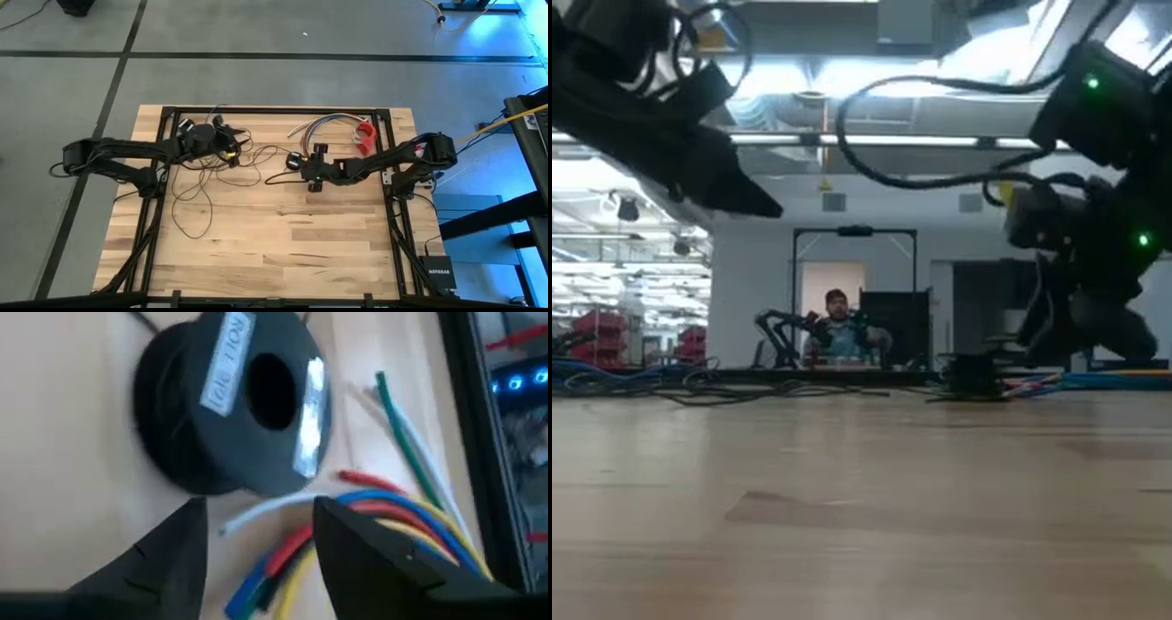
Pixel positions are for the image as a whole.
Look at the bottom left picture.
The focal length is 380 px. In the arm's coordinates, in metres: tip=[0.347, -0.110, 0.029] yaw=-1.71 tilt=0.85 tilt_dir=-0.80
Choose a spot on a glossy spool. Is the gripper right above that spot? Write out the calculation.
Glossy spool: pixel (231, 393)
Spot straight below the gripper: (195, 519)
Error right in the picture: about -0.011 m (measured parallel to the ground, though from here the point appears right of the landing spot)
Error up in the picture: about 0.033 m
Picture right, in the arm's axes = (cos(yaw), sin(yaw)) = (cos(-1.71), sin(-1.71)) = (-0.139, -0.990)
Picture up, in the arm's axes = (-sin(yaw), cos(yaw)) = (0.990, -0.139)
Move = error right * picture right + error up * picture up = -0.011 * (-0.139, -0.990) + 0.033 * (0.990, -0.139) = (0.034, 0.006) m
Target = tip + move = (0.347, -0.110) + (0.034, 0.006) = (0.381, -0.104) m
Length of the move = sqrt(0.034^2 + 0.006^2) = 0.035 m
Lined up (within 0.02 m)? 0.035 >= 0.02, so no
